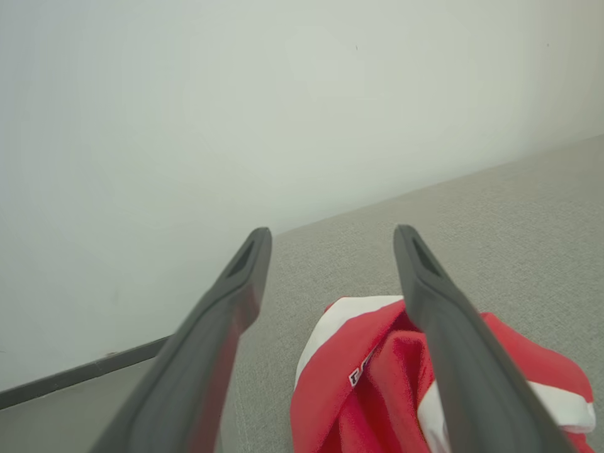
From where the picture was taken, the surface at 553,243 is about fourteen inches away.
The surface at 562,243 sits fourteen inches from the camera.
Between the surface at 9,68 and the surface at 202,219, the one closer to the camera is the surface at 9,68.
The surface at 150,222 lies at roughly twenty-five inches from the camera.
